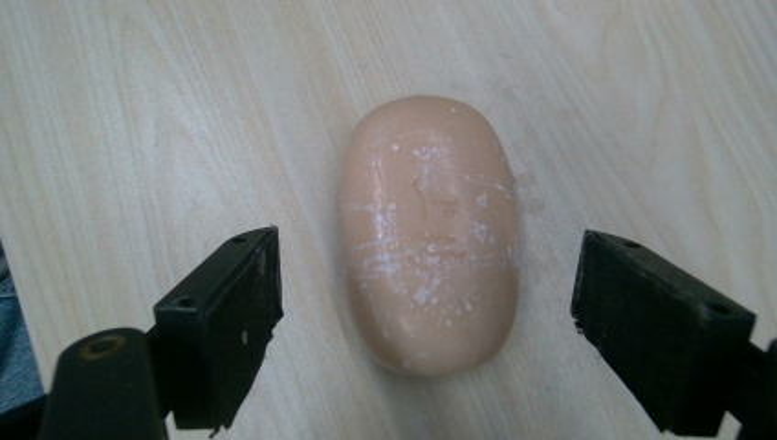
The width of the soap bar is 6 centimeters.
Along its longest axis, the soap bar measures 9 centimeters.
